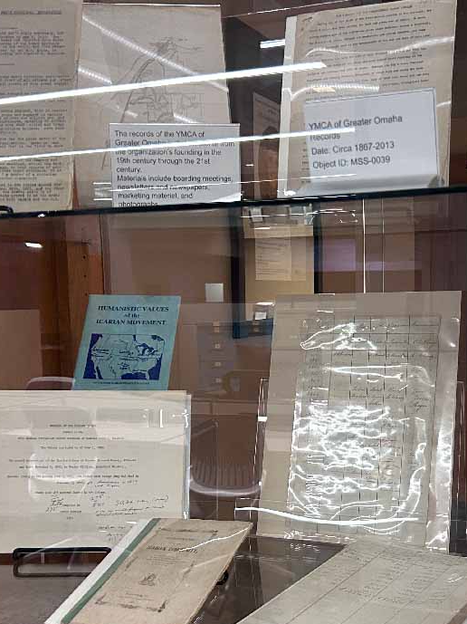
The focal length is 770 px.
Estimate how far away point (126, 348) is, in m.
1.218
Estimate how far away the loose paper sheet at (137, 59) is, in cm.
110.8
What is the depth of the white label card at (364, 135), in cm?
88.0
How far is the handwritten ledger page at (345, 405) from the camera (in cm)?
106.6
